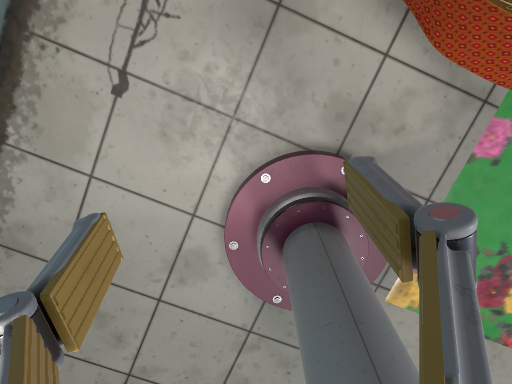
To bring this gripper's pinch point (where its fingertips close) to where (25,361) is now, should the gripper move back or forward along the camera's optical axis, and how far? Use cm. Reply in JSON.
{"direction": "back", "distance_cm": 7.1}

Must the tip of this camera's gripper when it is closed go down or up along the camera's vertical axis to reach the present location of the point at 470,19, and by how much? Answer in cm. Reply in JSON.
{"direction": "up", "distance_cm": 16.0}

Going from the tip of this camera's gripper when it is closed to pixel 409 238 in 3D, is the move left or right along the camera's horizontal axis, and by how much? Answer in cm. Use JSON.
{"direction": "right", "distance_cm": 5.8}

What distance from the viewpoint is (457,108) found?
1.10 metres

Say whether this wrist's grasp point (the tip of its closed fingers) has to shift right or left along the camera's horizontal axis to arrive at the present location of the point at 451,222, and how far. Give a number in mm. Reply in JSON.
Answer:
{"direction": "right", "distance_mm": 65}

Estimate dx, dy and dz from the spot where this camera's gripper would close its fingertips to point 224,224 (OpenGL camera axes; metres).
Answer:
(-0.080, -0.081, -1.016)

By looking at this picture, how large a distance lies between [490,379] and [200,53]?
1.06m

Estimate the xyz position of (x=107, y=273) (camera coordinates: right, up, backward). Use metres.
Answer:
(-0.060, -0.033, -0.168)

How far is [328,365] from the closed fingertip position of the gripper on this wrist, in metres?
0.49

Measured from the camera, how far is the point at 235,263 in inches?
46.31

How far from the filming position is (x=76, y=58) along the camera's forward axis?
1.04 meters

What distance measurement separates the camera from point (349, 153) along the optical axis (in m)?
1.13

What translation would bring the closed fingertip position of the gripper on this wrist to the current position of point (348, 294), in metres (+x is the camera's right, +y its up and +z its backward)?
(0.173, -0.166, -0.551)

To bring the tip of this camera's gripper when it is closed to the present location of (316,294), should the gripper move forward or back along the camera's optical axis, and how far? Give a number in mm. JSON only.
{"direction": "forward", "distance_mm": 580}

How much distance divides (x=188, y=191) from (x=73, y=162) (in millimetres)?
319

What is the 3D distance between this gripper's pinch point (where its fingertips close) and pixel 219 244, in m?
1.05

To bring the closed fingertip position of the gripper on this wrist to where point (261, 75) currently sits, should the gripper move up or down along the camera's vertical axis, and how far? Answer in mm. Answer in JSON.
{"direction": "up", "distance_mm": 313}

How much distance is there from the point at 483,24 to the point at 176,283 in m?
1.08

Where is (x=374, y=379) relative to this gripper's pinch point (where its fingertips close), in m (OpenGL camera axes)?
(0.163, -0.229, -0.360)

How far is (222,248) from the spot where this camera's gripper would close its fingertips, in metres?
1.05
